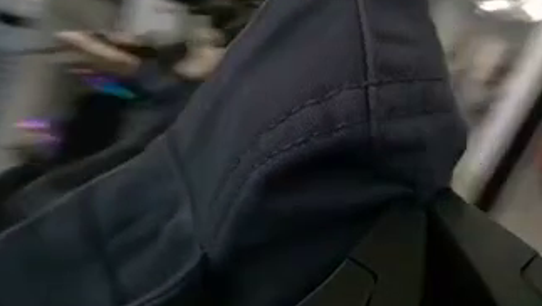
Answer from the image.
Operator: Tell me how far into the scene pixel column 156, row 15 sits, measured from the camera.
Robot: 254.9 cm
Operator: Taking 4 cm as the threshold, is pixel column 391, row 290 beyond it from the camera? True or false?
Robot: True
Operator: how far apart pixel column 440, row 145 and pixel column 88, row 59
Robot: 232.1 cm
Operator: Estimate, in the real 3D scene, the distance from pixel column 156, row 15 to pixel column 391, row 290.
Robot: 261.4 cm
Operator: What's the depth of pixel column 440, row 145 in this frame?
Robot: 10.5 cm
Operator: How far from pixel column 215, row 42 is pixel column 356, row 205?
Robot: 261.7 cm
